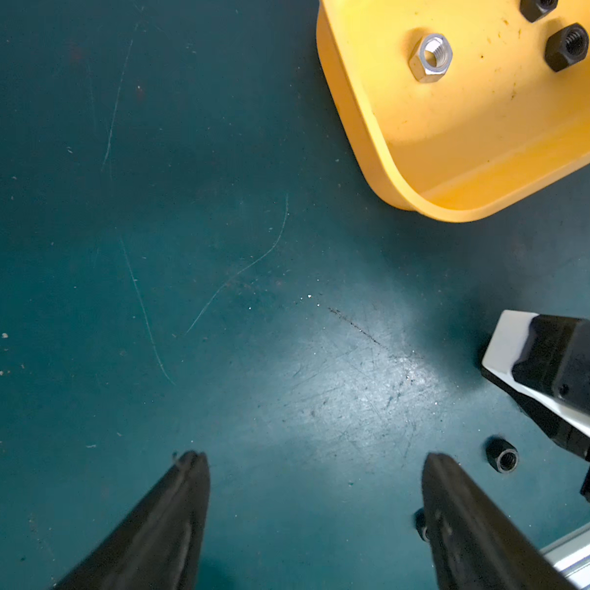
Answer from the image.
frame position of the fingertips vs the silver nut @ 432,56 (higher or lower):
lower
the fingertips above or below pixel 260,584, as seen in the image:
above
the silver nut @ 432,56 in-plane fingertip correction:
right by 7.8 cm, up by 11.6 cm
